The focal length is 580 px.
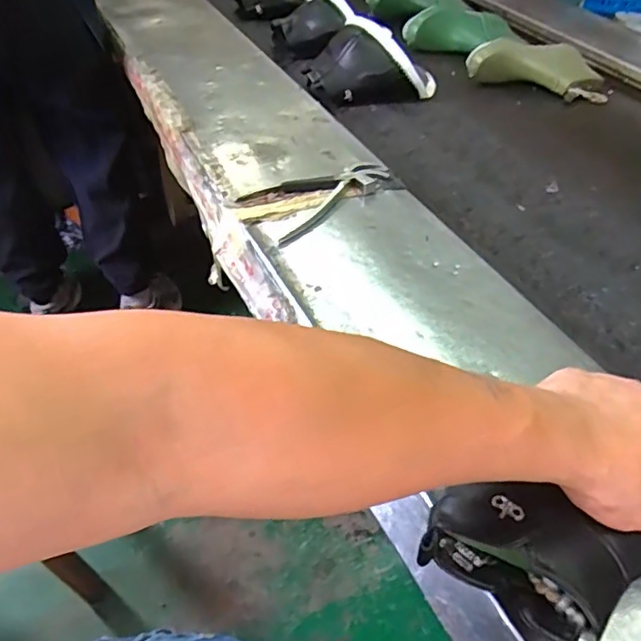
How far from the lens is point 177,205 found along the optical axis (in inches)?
71.99

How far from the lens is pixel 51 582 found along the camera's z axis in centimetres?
102.8

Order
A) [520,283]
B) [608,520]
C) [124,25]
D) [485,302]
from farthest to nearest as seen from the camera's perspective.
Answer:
[124,25]
[520,283]
[485,302]
[608,520]

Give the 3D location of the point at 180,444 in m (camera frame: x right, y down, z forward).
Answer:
(-0.052, 0.046, 0.213)

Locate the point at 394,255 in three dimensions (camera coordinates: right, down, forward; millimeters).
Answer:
(82, -72, 642)

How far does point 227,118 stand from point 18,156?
561 millimetres

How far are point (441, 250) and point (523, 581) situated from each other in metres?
0.382

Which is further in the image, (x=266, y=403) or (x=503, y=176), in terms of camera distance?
(x=503, y=176)

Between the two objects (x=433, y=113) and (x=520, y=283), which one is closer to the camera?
(x=520, y=283)

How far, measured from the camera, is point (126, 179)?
1.299m

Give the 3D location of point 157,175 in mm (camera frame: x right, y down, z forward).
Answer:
(-498, -444, 1773)

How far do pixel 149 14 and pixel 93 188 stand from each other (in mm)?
376

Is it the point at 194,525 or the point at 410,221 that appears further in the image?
the point at 194,525

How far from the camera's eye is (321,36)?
1131mm

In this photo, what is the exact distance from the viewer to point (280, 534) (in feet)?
3.755

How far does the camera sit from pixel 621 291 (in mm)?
682

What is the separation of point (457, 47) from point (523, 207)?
0.564 metres

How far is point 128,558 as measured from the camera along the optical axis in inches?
41.53

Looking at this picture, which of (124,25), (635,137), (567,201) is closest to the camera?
(567,201)

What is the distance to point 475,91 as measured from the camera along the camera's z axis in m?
1.104

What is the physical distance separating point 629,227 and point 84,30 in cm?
94.8

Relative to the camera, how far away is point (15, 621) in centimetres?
100.0

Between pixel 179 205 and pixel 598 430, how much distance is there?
1.682m
